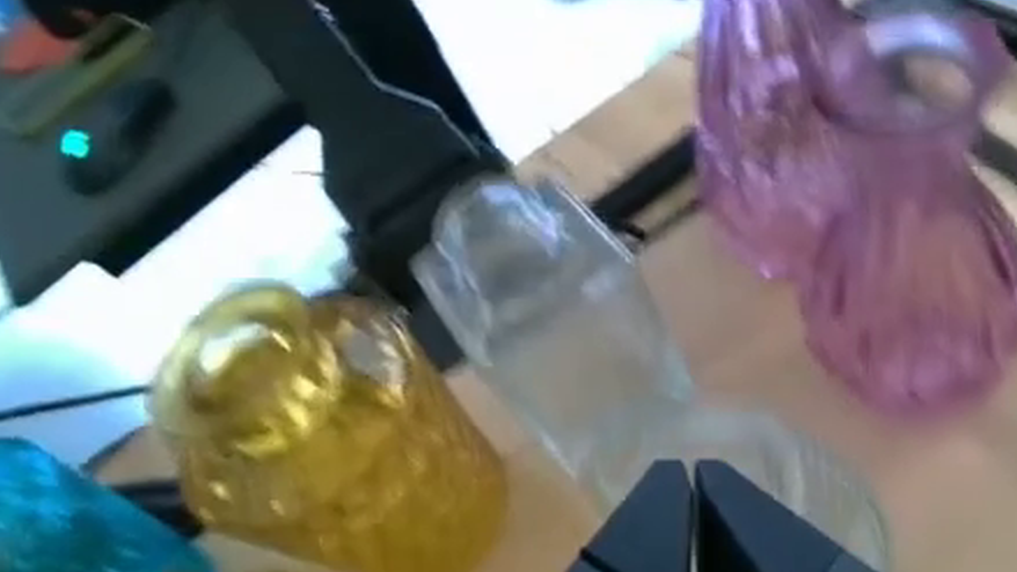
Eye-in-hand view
Input: If the photo is trimmed a little at a time from the top, which of the yellow vase at (341,468) or the pink vase at (918,281) gets cut off first?
Output: the pink vase
Input: Turn this photo 90° to the right: does the yellow vase at (341,468) end up above or below the pink vase at (918,281)?
Output: above
Input: If you sort the yellow vase at (341,468) and the pink vase at (918,281) by x ascending, which is at index 0, the pink vase at (918,281) or the yellow vase at (341,468)?
Output: the yellow vase
